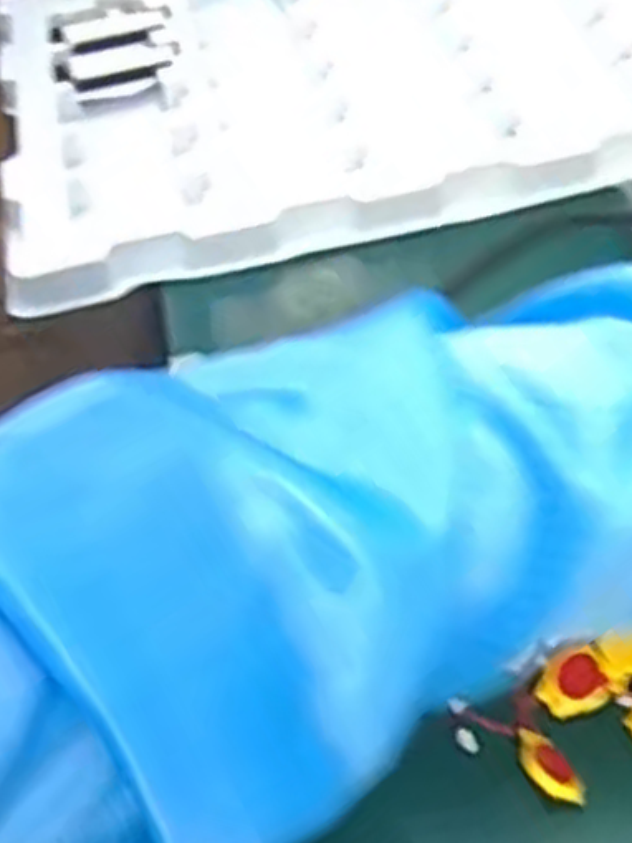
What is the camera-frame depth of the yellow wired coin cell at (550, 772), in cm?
34.7
